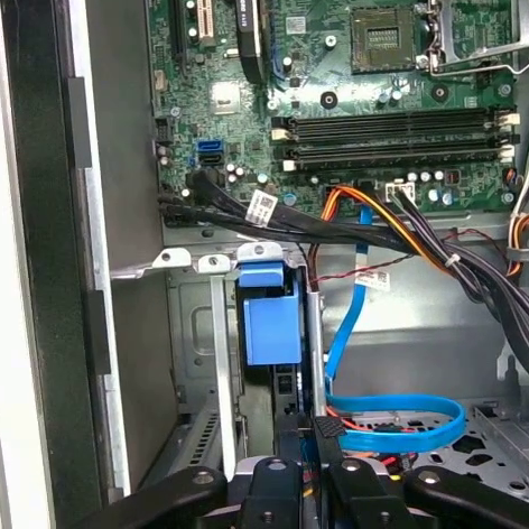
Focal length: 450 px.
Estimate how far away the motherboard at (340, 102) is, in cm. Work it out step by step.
Physical span ≈ 24.5 cm
Opposite edges: (154, 102), (513, 102)
Span in pixels = 513 - 154 = 359 px
Distance from the camera = focal length * physical span / span in pixels = 450 * 24.5 / 359 = 30.7 cm
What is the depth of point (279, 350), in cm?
17.4
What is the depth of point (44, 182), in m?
0.155
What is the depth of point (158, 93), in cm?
30.5
